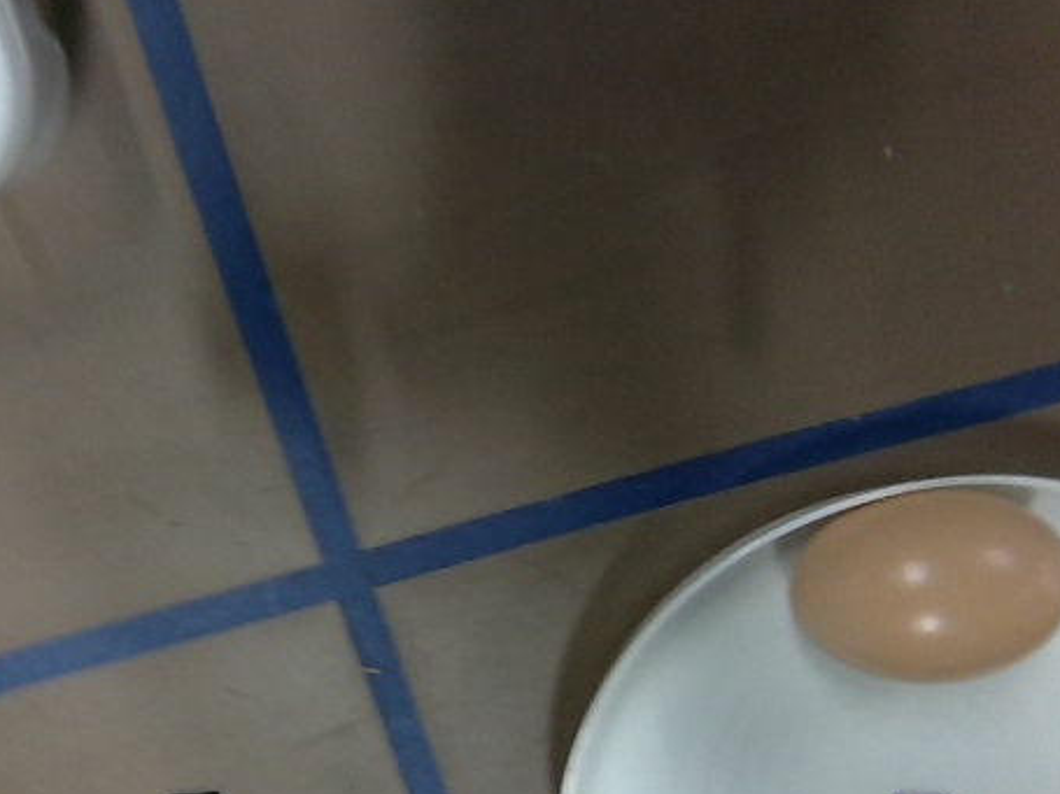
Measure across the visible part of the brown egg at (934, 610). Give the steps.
Actual span ≈ 4.2 cm
Edges: (934, 490), (934, 678)
Span in the image = 678 − 490 = 188 px
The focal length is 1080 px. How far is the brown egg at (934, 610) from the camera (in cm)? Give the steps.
Depth = focal length × actual span / span in the image = 1080 × 4.2 / 188 = 24.1 cm
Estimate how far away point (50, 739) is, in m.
0.268
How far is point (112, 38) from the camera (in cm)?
21.5
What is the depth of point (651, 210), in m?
0.231
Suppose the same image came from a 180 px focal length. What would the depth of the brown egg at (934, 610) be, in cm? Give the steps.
Depth = focal length × actual span / span in the image = 180 × 4.2 / 188 = 4.0 cm
